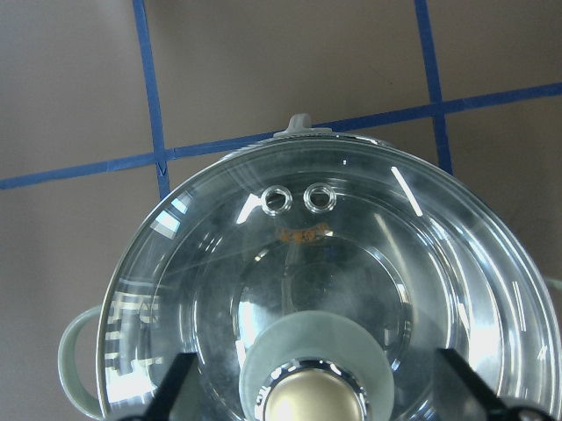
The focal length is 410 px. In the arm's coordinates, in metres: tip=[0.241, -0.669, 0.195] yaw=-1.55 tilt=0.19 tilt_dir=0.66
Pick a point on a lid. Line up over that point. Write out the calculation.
Lid: pixel (328, 243)
Where the gripper would land: (313, 360)
Gap right in the image: about 0.006 m
Gap up in the image: about 0.044 m
Image right, in the arm's axes = (cos(yaw), sin(yaw)) = (cos(-1.55), sin(-1.55)) = (0.021, -1.000)
Image up, in the arm's axes = (-sin(yaw), cos(yaw)) = (1.000, 0.021)
Move = gap right * image right + gap up * image up = 0.006 * (0.021, -1.000) + 0.044 * (1.000, 0.021) = (0.044, -0.005) m
Target = tip + move = (0.241, -0.669) + (0.044, -0.005) = (0.285, -0.674) m
Length of the move = sqrt(0.044^2 + (-0.005)^2) = 0.044 m
Lined up to begin with (within 0.02 m)? 0.044 >= 0.02, so no
